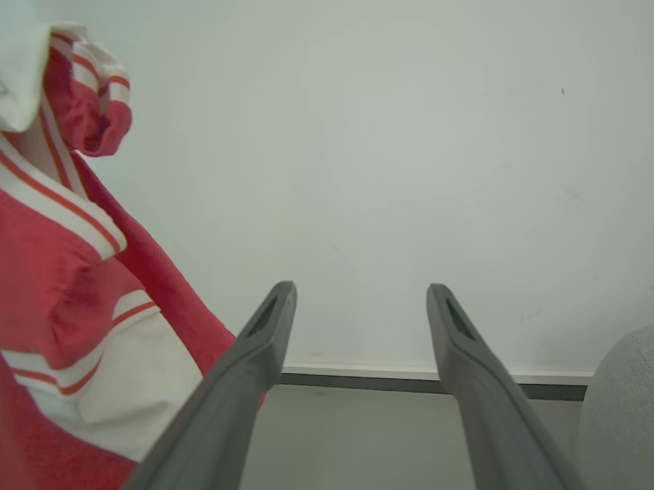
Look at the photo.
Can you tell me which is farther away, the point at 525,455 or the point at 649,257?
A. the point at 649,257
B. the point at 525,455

A

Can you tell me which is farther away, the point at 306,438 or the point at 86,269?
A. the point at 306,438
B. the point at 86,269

A

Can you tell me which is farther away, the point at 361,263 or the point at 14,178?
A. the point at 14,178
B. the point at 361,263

B

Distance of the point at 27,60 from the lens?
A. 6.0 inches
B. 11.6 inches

A

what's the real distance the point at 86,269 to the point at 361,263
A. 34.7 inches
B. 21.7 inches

B

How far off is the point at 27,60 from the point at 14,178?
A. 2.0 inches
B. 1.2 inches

A

